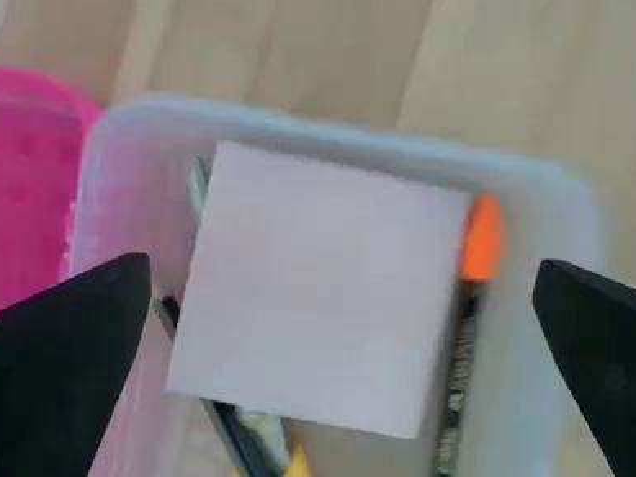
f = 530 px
quick one: does the orange-tipped pen at (483, 239) move right or left to get to the pale square notepad at (324, 285)?
Answer: left
Quick one: the pale square notepad at (324, 285) wider than 0.13 meters? (Y/N)
Answer: N
